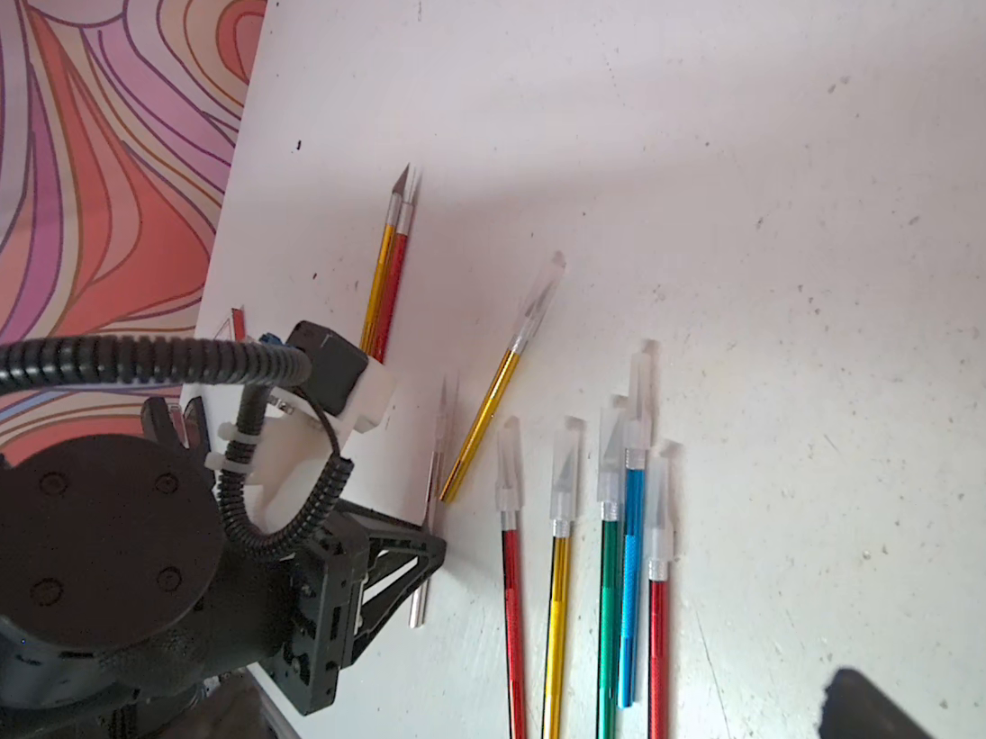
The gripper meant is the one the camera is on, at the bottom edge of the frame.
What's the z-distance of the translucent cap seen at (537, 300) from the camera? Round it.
34 cm
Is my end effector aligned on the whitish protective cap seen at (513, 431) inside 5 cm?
no
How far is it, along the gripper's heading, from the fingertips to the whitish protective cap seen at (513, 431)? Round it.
22 cm
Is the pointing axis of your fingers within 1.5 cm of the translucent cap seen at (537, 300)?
no
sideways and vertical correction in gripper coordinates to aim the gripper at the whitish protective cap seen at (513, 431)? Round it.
left: 2 cm, down: 9 cm
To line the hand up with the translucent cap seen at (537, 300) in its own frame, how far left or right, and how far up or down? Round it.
left: 1 cm, down: 3 cm
